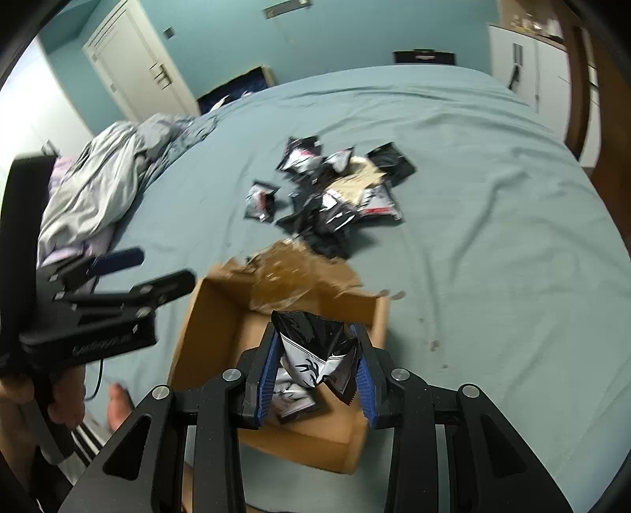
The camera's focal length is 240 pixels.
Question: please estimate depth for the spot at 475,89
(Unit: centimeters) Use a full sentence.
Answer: The range from the camera to the spot at 475,89 is 42.3 centimeters.

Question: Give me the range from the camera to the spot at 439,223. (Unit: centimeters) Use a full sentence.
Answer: The estimated depth of the spot at 439,223 from the camera is 26.0 centimeters.

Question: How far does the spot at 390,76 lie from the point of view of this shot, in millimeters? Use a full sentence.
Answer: In camera coordinates, the spot at 390,76 has a depth of 563 millimeters.

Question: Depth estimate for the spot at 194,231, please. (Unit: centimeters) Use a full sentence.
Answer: Looking through the camera, the spot at 194,231 is about 39.1 centimeters away.

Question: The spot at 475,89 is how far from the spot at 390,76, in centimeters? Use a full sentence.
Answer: Between the spot at 390,76 and the spot at 475,89, the distance is 27.3 centimeters.

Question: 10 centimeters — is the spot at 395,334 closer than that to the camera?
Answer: nope

